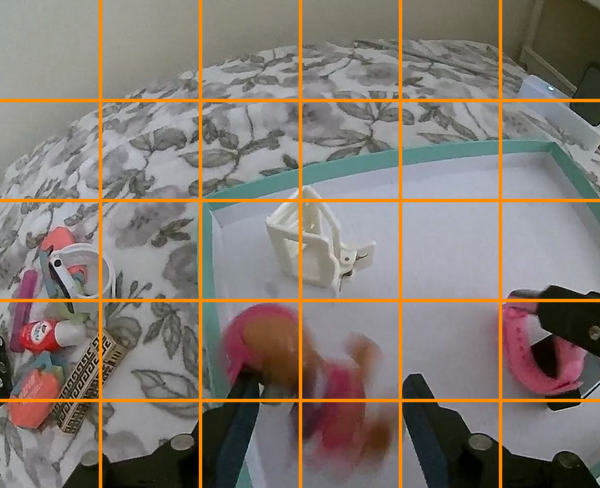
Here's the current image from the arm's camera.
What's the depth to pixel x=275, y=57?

378 mm

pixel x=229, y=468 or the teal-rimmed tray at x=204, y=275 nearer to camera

Pixel x=229, y=468

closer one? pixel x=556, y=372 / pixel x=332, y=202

Pixel x=556, y=372

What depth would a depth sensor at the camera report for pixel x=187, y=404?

159 mm

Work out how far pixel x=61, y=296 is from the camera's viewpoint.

194 mm

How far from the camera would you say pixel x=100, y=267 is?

219 mm

